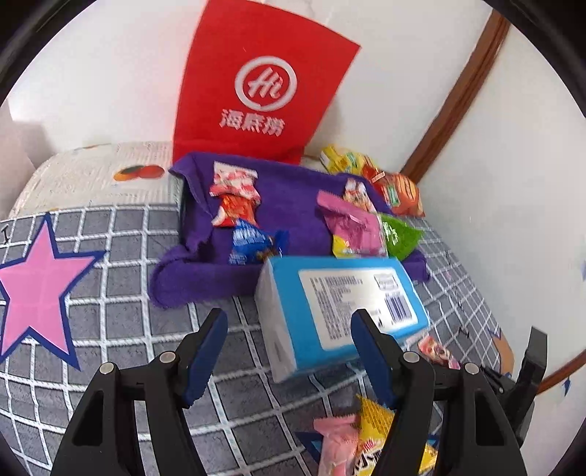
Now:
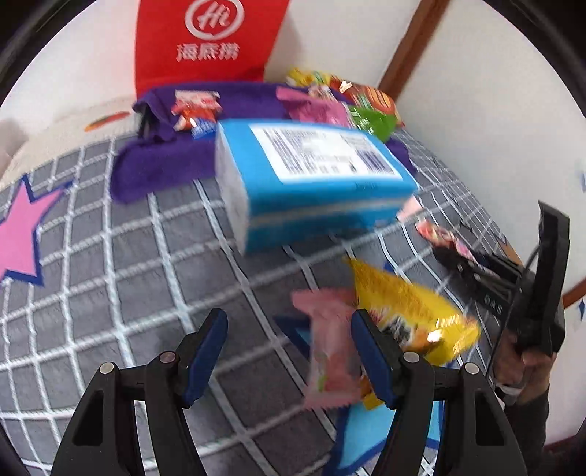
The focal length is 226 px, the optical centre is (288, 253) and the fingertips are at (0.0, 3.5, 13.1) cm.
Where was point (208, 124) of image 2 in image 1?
[249, 231]
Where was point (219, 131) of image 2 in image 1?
[268, 268]
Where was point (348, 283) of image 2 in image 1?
[355, 407]
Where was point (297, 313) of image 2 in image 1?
[314, 432]
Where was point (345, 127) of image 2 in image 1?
[377, 252]
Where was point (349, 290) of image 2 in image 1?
[356, 416]
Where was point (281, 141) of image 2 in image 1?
[325, 296]
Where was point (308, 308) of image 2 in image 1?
[324, 432]
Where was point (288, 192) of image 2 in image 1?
[326, 356]
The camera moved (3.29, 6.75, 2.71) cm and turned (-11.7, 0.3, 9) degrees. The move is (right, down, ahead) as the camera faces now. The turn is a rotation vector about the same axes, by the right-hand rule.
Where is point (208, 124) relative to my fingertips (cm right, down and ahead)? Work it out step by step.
Same point in image 1: (249, 231)
Lens distortion: too large to triangulate
Depth ≈ 18.8 cm
Right of the camera ≈ -8.0 cm
Down from the camera ≈ -12.9 cm
From the fingertips = (right, down, depth) − fingertips = (-8.0, -12.9, 18.8) − (0.0, 3.5, 13.1) = (-8.0, -16.4, 5.7) cm
Is that point where the fingertips would close? no
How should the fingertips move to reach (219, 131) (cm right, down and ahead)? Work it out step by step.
Same point in image 1: (268, 268)
Lens distortion: too large to triangulate
Depth ≈ 13.9 cm
Right of the camera ≈ -5.0 cm
Down from the camera ≈ -8.8 cm
From the fingertips = (right, down, depth) − fingertips = (-5.0, -8.8, 13.9) − (0.0, 3.5, 13.1) = (-5.0, -12.3, 0.8) cm
Is that point where the fingertips would close? no
